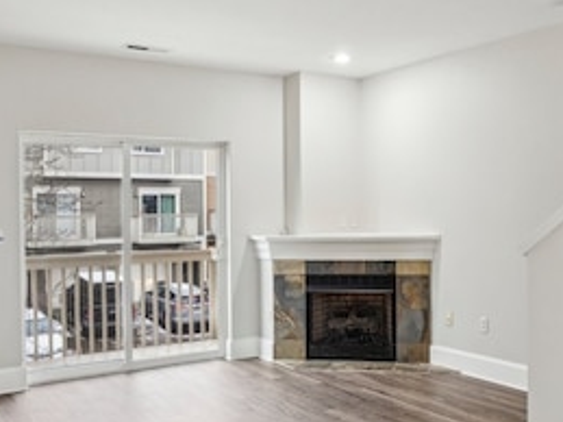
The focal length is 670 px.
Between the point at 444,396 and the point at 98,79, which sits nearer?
the point at 444,396

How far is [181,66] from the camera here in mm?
6334

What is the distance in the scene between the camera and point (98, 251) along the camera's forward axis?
6131 millimetres

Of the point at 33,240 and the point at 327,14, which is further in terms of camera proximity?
the point at 33,240

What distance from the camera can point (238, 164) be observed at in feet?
21.5

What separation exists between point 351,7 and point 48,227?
320cm

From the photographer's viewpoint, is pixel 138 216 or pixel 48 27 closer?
pixel 48 27

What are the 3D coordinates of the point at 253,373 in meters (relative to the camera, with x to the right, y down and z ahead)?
(-0.22, 1.42, 5.90)

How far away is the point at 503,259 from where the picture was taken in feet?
17.1

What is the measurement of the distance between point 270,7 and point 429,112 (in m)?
2.09

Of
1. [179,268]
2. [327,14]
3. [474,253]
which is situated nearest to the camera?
[327,14]

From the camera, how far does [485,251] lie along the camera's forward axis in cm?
537

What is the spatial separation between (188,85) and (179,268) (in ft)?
5.60

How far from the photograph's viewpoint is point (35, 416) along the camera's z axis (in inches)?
192

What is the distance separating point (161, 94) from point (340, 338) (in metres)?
2.74

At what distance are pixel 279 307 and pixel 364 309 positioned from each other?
803 mm

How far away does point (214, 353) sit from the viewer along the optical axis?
21.7 ft

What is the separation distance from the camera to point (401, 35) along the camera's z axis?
517 centimetres

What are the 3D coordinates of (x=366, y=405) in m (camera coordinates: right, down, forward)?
(0.62, 1.40, 4.74)

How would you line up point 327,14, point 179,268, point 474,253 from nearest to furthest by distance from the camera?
point 327,14 < point 474,253 < point 179,268

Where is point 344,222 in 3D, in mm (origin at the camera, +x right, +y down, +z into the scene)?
(655, 124, 6701)

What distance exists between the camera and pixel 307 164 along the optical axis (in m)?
6.55

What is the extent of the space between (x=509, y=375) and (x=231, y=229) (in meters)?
2.90
